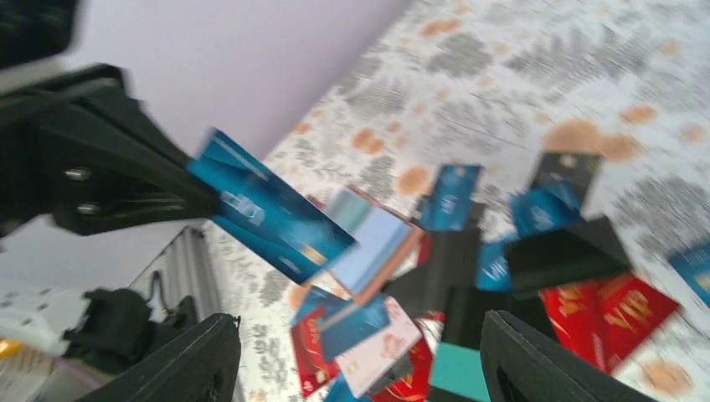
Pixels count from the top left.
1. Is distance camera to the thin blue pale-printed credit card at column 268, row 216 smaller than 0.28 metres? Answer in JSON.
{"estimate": true}
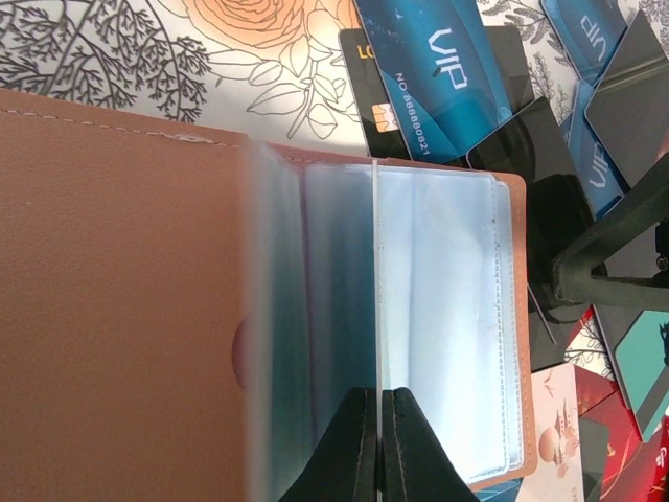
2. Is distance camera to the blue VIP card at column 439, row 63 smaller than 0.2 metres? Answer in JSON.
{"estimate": true}
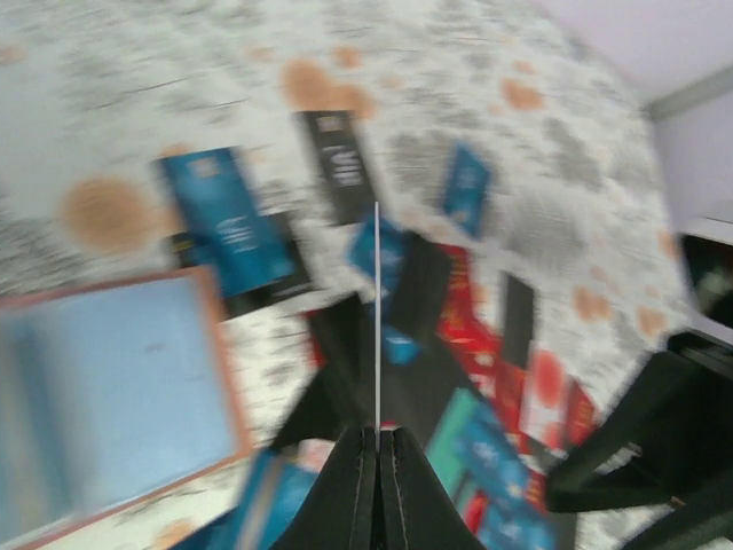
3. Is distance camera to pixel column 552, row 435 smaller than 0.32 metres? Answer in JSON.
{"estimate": false}
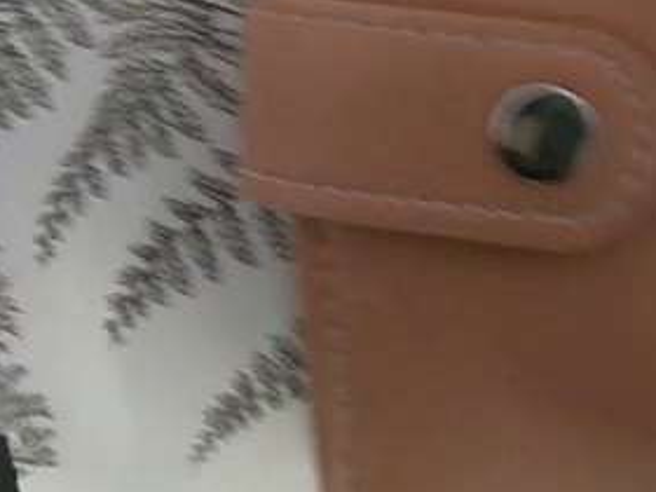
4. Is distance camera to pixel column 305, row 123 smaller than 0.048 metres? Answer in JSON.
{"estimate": false}
